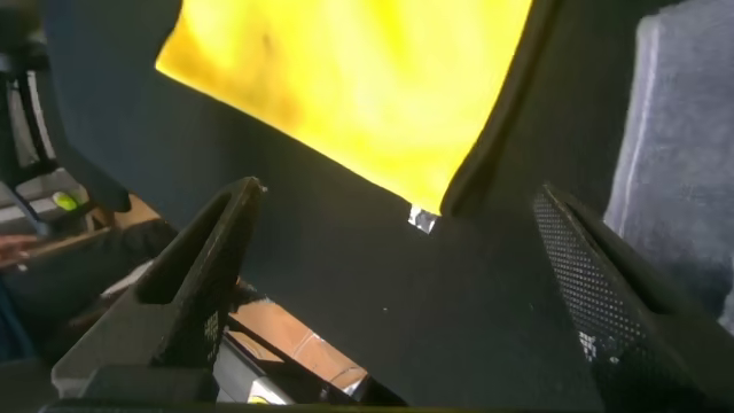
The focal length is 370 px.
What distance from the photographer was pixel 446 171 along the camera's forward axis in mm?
224

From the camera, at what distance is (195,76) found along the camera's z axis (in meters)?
0.317

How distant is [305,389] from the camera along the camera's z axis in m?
0.431

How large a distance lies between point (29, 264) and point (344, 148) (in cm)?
108.2

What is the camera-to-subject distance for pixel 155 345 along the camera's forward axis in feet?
0.228

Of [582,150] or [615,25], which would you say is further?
[582,150]

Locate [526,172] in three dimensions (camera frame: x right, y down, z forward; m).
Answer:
(0.093, -0.021, 0.212)

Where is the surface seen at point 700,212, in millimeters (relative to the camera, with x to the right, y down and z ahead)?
(152, 1, 167)

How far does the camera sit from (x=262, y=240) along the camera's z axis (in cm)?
37.0

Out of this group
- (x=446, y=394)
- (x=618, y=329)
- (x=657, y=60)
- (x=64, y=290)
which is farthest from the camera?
(x=64, y=290)

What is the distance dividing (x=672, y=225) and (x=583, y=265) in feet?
0.386

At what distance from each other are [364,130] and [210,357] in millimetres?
190

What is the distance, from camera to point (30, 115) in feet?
4.458

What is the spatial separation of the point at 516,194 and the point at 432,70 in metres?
0.087

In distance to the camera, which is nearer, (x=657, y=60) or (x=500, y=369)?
(x=657, y=60)

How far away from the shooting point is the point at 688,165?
0.538 ft

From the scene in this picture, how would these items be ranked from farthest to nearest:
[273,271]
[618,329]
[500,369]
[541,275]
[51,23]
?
1. [51,23]
2. [273,271]
3. [500,369]
4. [541,275]
5. [618,329]

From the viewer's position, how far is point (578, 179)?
0.651ft

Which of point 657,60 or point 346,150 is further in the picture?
point 346,150

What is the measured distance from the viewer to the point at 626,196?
181mm

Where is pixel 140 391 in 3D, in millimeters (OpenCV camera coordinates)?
(-37, 30, 61)

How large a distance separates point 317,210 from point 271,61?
0.399 ft

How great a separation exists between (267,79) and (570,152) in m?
0.217
